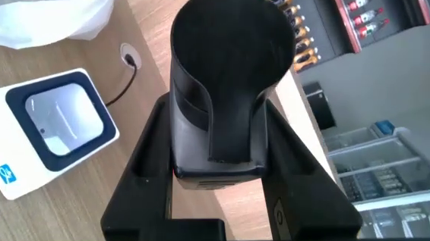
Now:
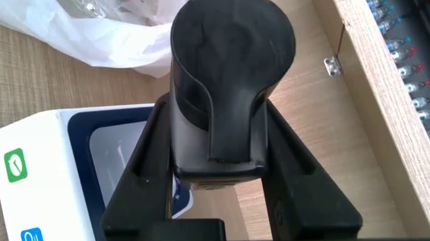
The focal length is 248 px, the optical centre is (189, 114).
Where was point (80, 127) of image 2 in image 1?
[16, 98]
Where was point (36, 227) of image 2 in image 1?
[5, 164]
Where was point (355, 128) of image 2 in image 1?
hidden
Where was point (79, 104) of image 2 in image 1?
[18, 79]
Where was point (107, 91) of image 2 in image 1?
[42, 62]
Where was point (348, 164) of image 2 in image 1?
hidden
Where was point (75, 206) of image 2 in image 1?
[24, 147]
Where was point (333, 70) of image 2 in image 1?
hidden
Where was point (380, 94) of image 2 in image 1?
hidden
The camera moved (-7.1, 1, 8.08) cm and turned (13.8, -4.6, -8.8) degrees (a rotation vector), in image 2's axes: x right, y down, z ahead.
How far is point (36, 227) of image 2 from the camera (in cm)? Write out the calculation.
In image 1: (5, 164)
Lens distortion: small
With the camera's turn undone = (5, 164) rotated by (-13.8, 4.6, 8.8) degrees = (14, 197)
Parallax in y = 197 - 227 = -30 px
Pixels from centre = 197 - 114 = 83 px
Depth = (focal length × move down - pixels from centre × move ahead) / parallax = (248 × 1 - 83 × 8.08) / (-30) = (248 - 670.64) / (-30) = -422.64 / (-30) = 14.1 cm
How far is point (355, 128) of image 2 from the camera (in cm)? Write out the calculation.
In image 1: hidden, so can't triangulate
Depth by eye ≈ 37.0 cm
